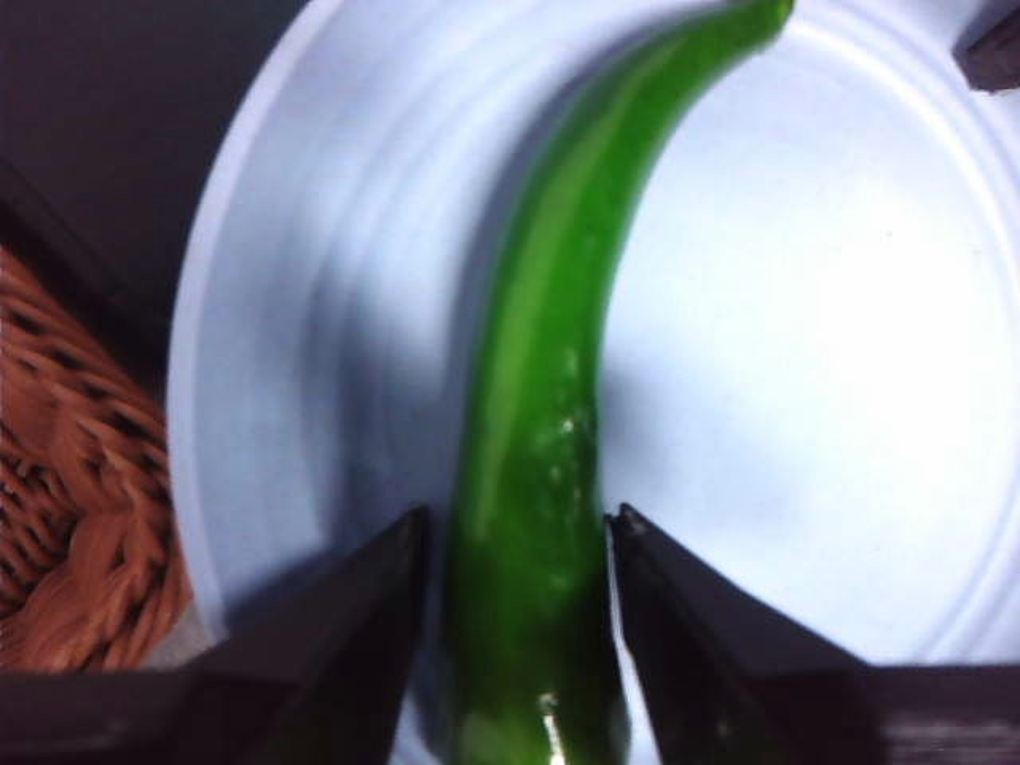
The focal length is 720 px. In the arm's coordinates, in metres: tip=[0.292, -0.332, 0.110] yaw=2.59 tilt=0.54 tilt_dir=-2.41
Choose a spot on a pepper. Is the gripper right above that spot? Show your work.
Pepper: at (536, 432)
Spot straight below the gripper: (521, 529)
Offset right in the picture ≈ -0.001 m
Offset up in the picture ≈ 0.016 m
Picture right, in the arm's axes = (cos(yaw), sin(yaw)) = (cos(2.59), sin(2.59)) = (-0.852, 0.524)
Picture up, in the arm's axes = (-sin(yaw), cos(yaw)) = (-0.524, -0.852)
Move = offset right × picture right + offset up × picture up = -0.001 × (-0.852, 0.524) + 0.016 × (-0.524, -0.852) = (-0.008, -0.014) m
Goal = tip + move = (0.292, -0.332) + (-0.008, -0.014) = (0.284, -0.346) m
Distance to move = √((-0.008)² + (-0.014)²) = 0.016 m
Lined up (within 0.02 m)? 0.016 < 0.02, so yes
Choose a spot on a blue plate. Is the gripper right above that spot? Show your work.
Blue plate: at (319, 207)
Spot straight below the gripper: (521, 529)
Offset right in the picture ≈ -0.036 m
Offset up in the picture ≈ 0.053 m
Picture right, in the arm's axes = (cos(yaw), sin(yaw)) = (cos(2.59), sin(2.59)) = (-0.852, 0.524)
Picture up, in the arm's axes = (-sin(yaw), cos(yaw)) = (-0.524, -0.852)
Move = offset right × picture right + offset up × picture up = -0.036 × (-0.852, 0.524) + 0.053 × (-0.524, -0.852) = (0.003, -0.064) m
Goal = tip + move = (0.292, -0.332) + (0.003, -0.064) = (0.295, -0.396) m
Distance to move = √(0.003² + (-0.064)²) = 0.064 m
Lined up (within 0.02 m)? 0.064 ≥ 0.02, so no
